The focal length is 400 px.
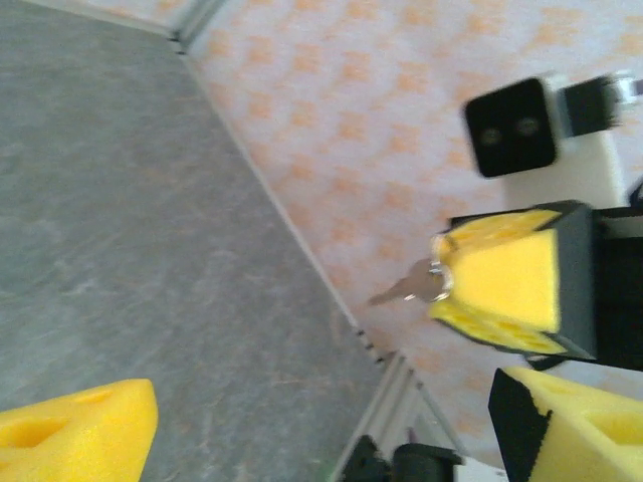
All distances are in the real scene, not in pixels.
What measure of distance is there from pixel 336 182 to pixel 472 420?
0.501 meters

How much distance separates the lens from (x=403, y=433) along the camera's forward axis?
24.67 inches

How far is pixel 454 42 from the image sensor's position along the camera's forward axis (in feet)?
1.881

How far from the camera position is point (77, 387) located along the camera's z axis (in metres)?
0.329

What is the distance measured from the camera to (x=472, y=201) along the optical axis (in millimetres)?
621

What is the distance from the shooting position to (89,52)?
0.529 meters

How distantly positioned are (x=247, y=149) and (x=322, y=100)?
182 mm

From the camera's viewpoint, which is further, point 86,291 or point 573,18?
point 573,18

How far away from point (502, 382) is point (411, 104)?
60.0cm

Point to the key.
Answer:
(402, 289)

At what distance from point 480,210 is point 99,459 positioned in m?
0.630

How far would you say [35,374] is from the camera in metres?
0.312

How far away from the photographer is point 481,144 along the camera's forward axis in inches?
7.91

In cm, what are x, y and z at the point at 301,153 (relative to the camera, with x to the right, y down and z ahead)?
(-2.7, -16.4, 72.9)

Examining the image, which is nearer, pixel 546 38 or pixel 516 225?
pixel 516 225

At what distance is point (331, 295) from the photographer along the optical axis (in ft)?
2.199

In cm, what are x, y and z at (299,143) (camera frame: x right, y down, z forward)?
(-3.1, -18.2, 72.5)

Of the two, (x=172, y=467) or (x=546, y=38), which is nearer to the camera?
(x=172, y=467)
